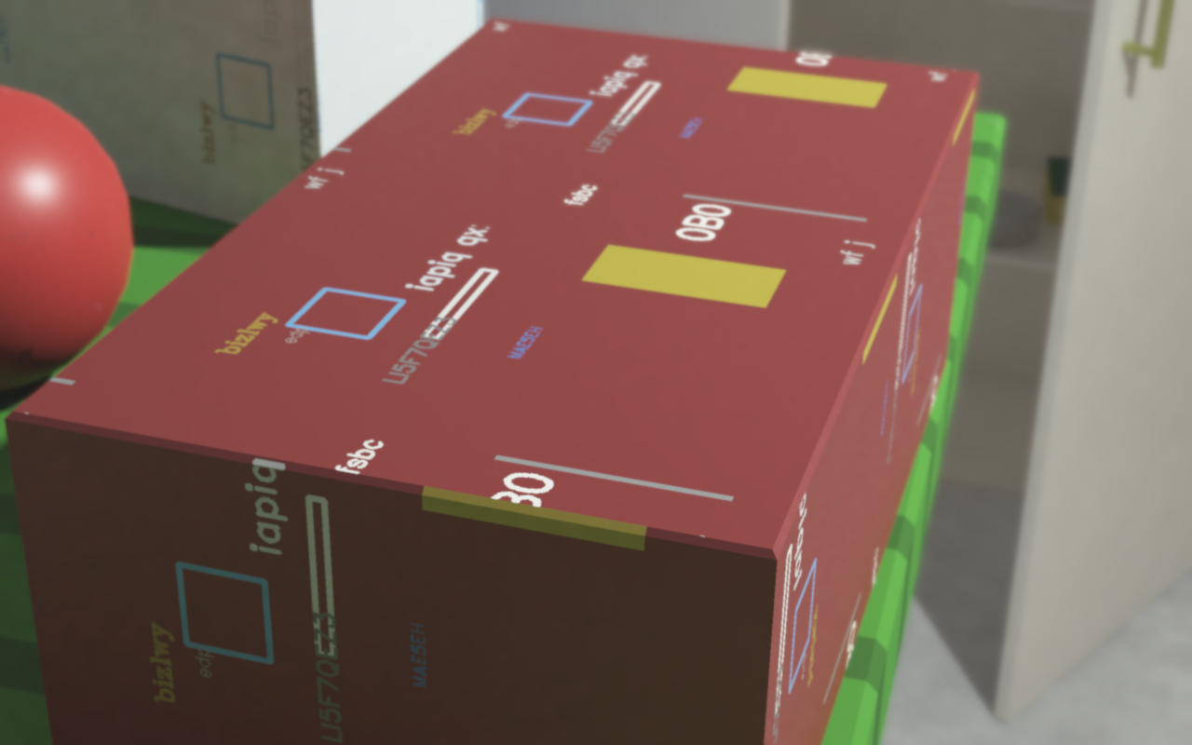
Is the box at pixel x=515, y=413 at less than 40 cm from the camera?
Yes
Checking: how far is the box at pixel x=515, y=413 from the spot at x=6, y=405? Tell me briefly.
About 16.8 cm.
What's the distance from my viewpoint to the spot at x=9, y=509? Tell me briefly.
Close to 33.8 cm.
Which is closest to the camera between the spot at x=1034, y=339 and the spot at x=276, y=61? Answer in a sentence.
The closer one is the spot at x=276, y=61.
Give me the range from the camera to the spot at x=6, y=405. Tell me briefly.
Depth: 37.2 cm.
